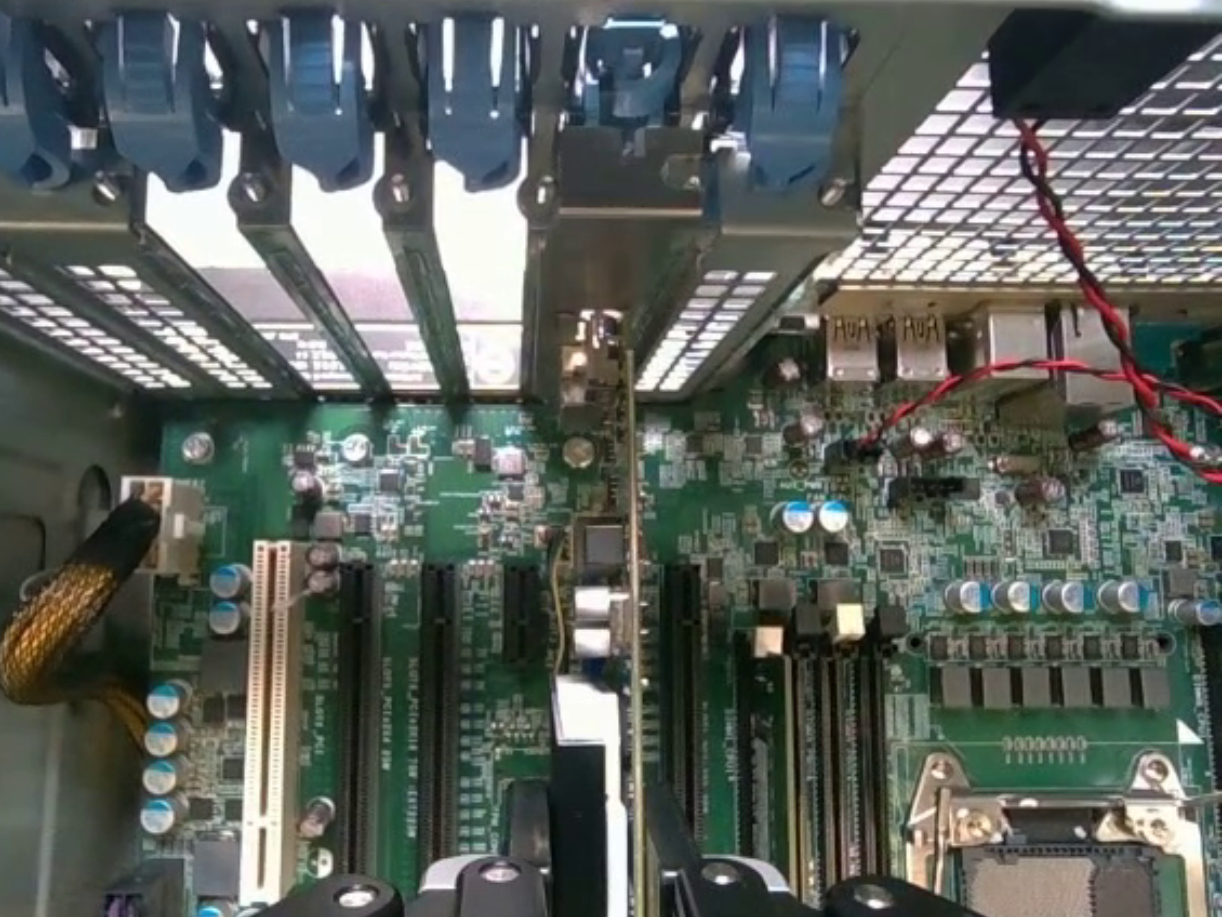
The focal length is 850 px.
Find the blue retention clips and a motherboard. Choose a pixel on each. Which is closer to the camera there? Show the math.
Blue retention clips: at (479, 87), depth ≈ 10.5 cm
Motherboard: at (1050, 567), depth ≈ 22.5 cm
Depths: 10.5 < 22.5
Answer: blue retention clips
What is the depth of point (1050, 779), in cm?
21.7
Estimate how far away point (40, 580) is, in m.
0.181
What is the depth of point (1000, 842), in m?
0.214
